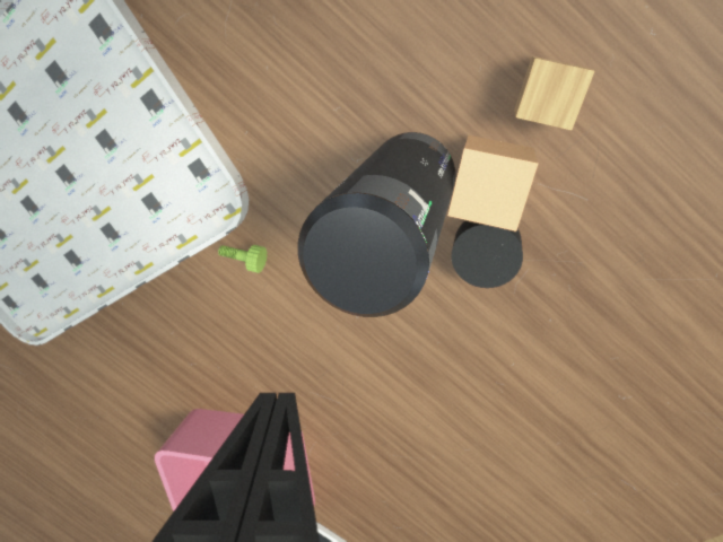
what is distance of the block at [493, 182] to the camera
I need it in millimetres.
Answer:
~252 millimetres
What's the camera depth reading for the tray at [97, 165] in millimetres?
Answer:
~354 millimetres
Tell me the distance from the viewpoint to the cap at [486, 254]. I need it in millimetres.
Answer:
~286 millimetres
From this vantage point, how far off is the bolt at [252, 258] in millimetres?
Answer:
~336 millimetres
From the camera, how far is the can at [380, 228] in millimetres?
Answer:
~175 millimetres
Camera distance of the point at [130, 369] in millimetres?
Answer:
~448 millimetres
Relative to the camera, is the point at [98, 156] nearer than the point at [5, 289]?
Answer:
yes
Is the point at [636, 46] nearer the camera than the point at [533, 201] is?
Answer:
yes
